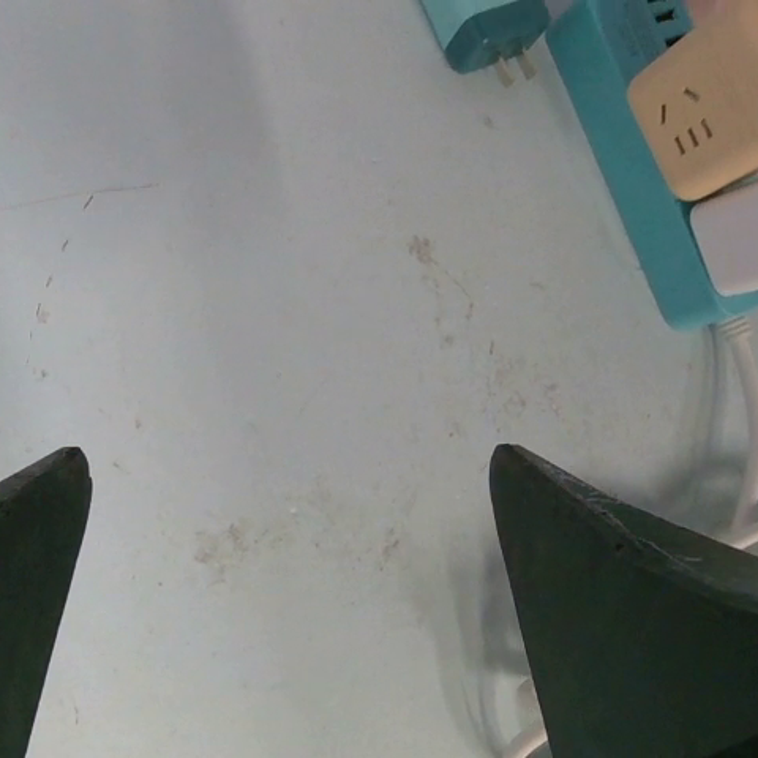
> If a wipe transition reveals the image starting from the left edge, is the gripper revealed after or before the blue power strip at <608, 38>?
before
> Sweeping sideways from the photo's centre, which direction gets you to the edge without ever passing the blue power strip at <608, 38>, left or right?
left
